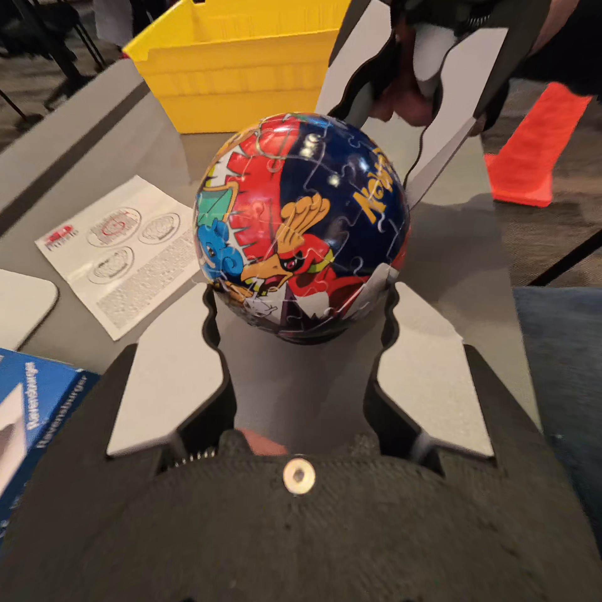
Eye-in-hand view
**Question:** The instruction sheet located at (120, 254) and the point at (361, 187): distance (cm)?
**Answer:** 28.2 centimetres

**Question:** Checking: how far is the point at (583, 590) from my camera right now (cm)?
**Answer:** 3.9 centimetres

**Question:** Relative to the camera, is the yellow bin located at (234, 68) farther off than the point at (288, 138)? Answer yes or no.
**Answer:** yes

